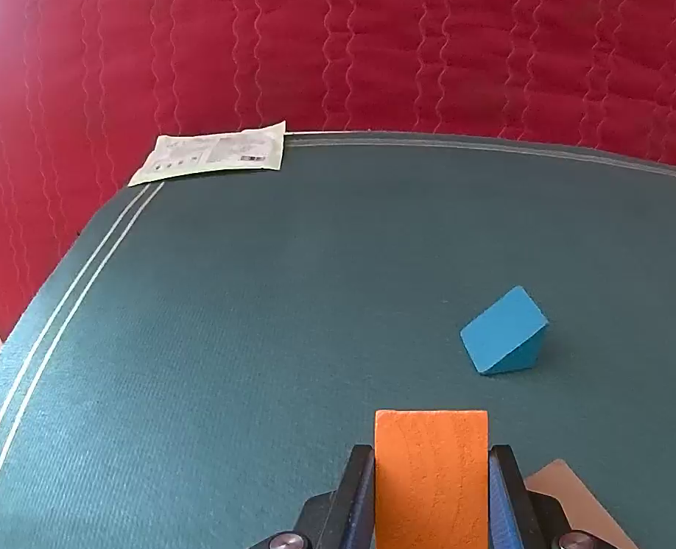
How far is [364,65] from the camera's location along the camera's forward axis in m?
0.455

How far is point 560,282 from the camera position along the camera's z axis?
0.813 ft

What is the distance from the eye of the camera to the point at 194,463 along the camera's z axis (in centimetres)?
16.2

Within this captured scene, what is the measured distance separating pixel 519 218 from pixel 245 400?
23.3 cm

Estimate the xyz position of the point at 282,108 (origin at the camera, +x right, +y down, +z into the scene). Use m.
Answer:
(-0.068, -0.184, 0.483)

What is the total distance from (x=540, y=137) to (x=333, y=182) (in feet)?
0.895

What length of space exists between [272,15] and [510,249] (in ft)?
1.177

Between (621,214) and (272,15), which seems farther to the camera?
(272,15)

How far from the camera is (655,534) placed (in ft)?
0.383

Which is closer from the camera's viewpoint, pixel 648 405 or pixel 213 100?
pixel 648 405

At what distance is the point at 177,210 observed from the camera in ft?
1.112

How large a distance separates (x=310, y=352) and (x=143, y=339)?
9.1 centimetres

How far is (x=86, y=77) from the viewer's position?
0.464m

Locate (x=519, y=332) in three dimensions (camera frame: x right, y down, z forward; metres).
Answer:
(0.079, 0.025, 0.186)

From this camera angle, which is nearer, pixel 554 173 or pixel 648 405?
pixel 648 405

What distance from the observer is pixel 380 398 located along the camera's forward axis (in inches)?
7.29

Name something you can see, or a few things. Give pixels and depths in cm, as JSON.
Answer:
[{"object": "orange block", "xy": [431, 485], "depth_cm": 10.5}, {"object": "green table", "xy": [228, 353], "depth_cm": 21.2}, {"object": "paper leaflet", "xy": [212, 160], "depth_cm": 40.4}, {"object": "blue wedge", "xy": [503, 331], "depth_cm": 19.3}]

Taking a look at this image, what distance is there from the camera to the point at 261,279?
25.9 cm
